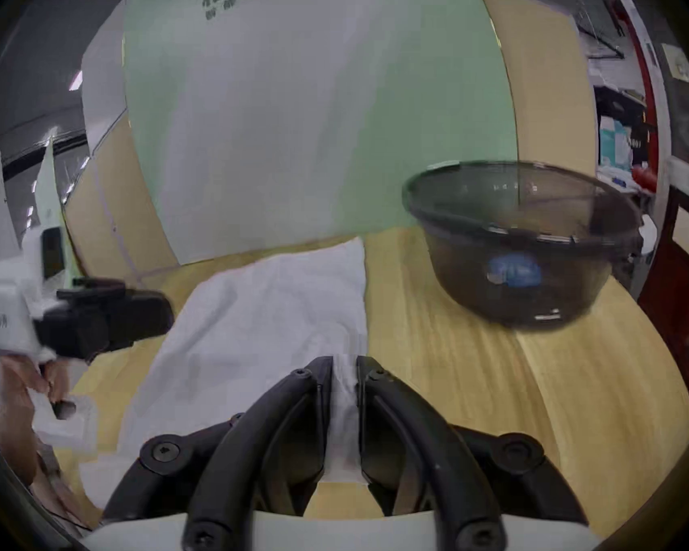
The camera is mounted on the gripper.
Question: Okay, point column 220, row 359 versus point column 197, row 214: which one's closer to the camera?
a: point column 220, row 359
b: point column 197, row 214
Answer: a: point column 220, row 359

Question: Taking depth into account, what's the distance between point column 213, row 285 and point column 527, row 172?
a: 0.700 meters
b: 1.369 meters
Answer: a: 0.700 meters

Question: Determine whether point column 416, row 383 or point column 527, row 172 is closer to the camera.
a: point column 527, row 172
b: point column 416, row 383
Answer: b: point column 416, row 383

Question: Seen from the camera, which is farther off, point column 174, row 168 or point column 415, row 270?
a: point column 174, row 168
b: point column 415, row 270
Answer: a: point column 174, row 168

